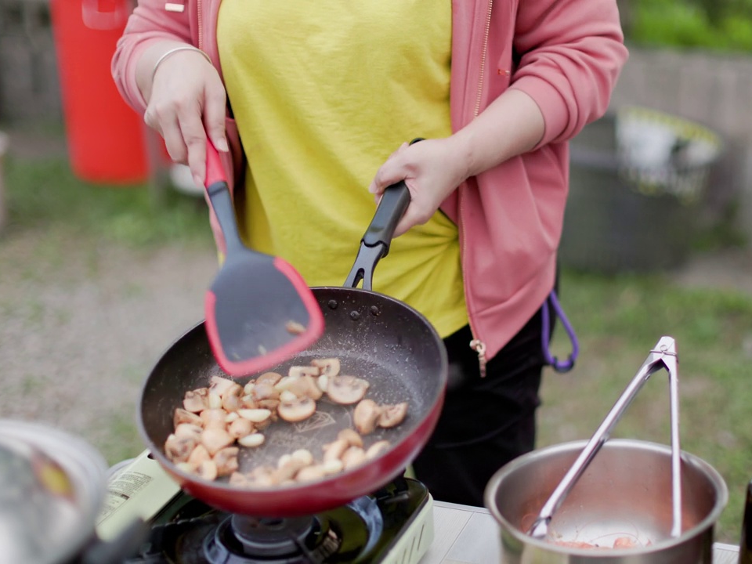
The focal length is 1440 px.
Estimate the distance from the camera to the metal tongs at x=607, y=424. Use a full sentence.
The metal tongs at x=607, y=424 appear at a camera distance of 1.23 meters.
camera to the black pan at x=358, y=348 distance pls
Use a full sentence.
The camera depth at the black pan at x=358, y=348 is 1.38 meters.
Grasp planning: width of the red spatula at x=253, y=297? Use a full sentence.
The real width of the red spatula at x=253, y=297 is roughly 0.09 meters.
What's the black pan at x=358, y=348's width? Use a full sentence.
From the image, the width of the black pan at x=358, y=348 is estimated at 0.27 meters.
